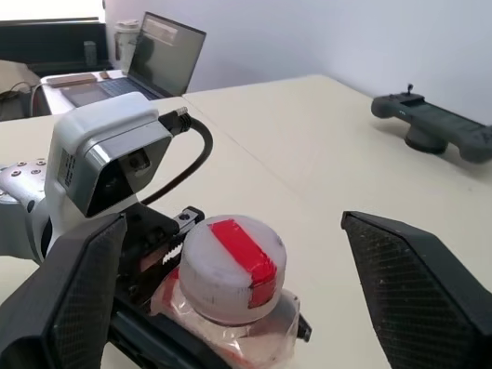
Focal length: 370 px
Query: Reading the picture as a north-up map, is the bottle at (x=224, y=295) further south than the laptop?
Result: Yes
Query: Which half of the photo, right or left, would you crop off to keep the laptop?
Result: Right
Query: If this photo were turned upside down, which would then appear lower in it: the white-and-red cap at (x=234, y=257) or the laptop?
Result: The laptop
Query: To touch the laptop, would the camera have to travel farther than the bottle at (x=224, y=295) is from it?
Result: Yes
